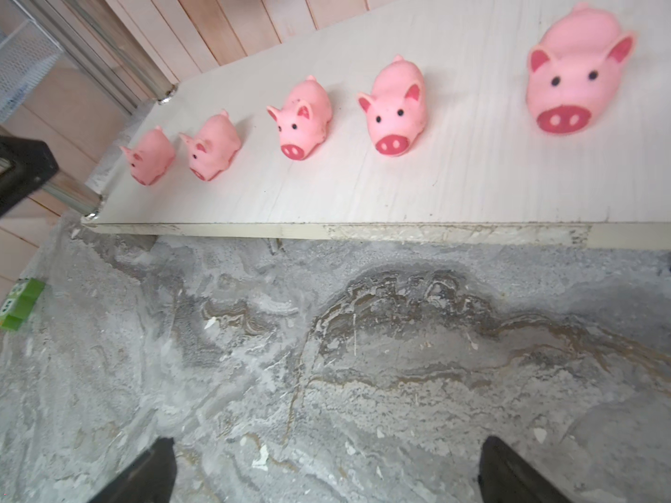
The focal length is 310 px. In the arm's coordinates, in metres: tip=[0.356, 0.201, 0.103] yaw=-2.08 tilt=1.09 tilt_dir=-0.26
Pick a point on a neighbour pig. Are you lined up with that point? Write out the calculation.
Neighbour pig: at (303, 118)
Going straight down, the gripper lands at: (407, 471)
Offset right in the image ≈ -0.019 m
Offset up in the image ≈ 0.171 m
Image right, in the arm's axes = (cos(yaw), sin(yaw)) = (cos(-2.08), sin(-2.08)) = (-0.487, -0.873)
Image up, in the arm's axes = (-sin(yaw), cos(yaw)) = (0.873, -0.487)
Move = offset right · image right + offset up · image up = -0.019 · (-0.487, -0.873) + 0.171 · (0.873, -0.487) = (0.159, -0.067) m
Goal = tip + move = (0.356, 0.201) + (0.159, -0.067) = (0.515, 0.134) m
Distance to move = √(0.159² + (-0.067)²) = 0.173 m
Lined up (within 0.02 m)? 0.173 ≥ 0.02, so no
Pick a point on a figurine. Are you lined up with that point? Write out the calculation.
Figurine: at (150, 158)
Going straight down, the gripper lands at: (407, 471)
Offset right in the image ≈ -0.184 m
Offset up in the image ≈ 0.229 m
Image right, in the arm's axes = (cos(yaw), sin(yaw)) = (cos(-2.08), sin(-2.08)) = (-0.487, -0.873)
Image up, in the arm's axes = (-sin(yaw), cos(yaw)) = (0.873, -0.487)
Move = offset right · image right + offset up · image up = -0.184 · (-0.487, -0.873) + 0.229 · (0.873, -0.487) = (0.290, 0.049) m
Goal = tip + move = (0.356, 0.201) + (0.290, 0.049) = (0.646, 0.250) m
Distance to move = √(0.290² + 0.049²) = 0.294 m
Lined up (within 0.02 m)? 0.294 ≥ 0.02, so no
